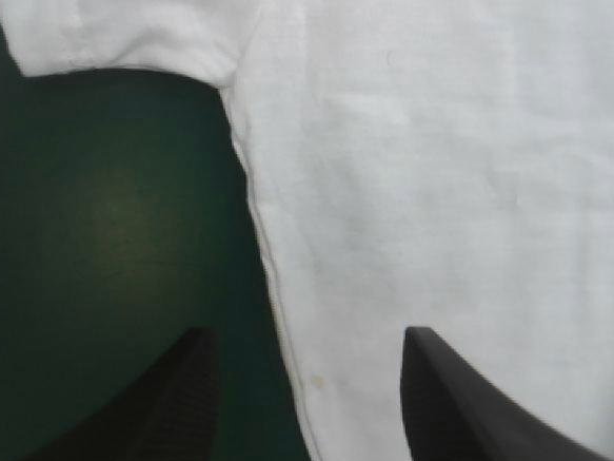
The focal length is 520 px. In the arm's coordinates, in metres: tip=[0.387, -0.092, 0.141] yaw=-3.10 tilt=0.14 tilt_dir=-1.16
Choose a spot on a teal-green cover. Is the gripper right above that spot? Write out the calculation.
Teal-green cover: at (102, 211)
Where the gripper would land: (319, 285)
Error right in the image ~ -0.070 m
Error up in the image ~ 0.026 m
Image right, in the arm's axes = (cos(yaw), sin(yaw)) = (cos(-3.10), sin(-3.10)) = (-0.999, -0.042)
Image up, in the arm's axes = (-sin(yaw), cos(yaw)) = (0.042, -0.999)
Move = error right * image right + error up * image up = -0.070 * (-0.999, -0.042) + 0.026 * (0.042, -0.999) = (0.071, -0.023) m
Goal = tip + move = (0.387, -0.092) + (0.071, -0.023) = (0.458, -0.115) m
Length of the move = sqrt(0.071**2 + (-0.023)**2) = 0.075 m
Lined up (within 0.02 m)? 0.075 >= 0.02, so no
